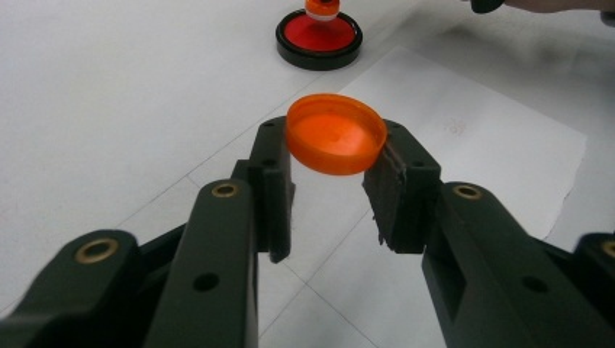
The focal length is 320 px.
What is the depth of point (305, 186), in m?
0.181
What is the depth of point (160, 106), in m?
0.213
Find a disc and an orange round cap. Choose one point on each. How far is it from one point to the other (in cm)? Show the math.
Disc: at (316, 38), depth ≈ 24.5 cm
Orange round cap: at (335, 134), depth ≈ 10.5 cm
Gap in the image plane ≈ 9.2 cm
Depth gap = 24.5 − 10.5 = 14.0 cm
Total distance = √(gap in the image plane² + depth gap²) = √(9.2² + 14.0²) = 16.8 cm
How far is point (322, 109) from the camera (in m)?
0.110
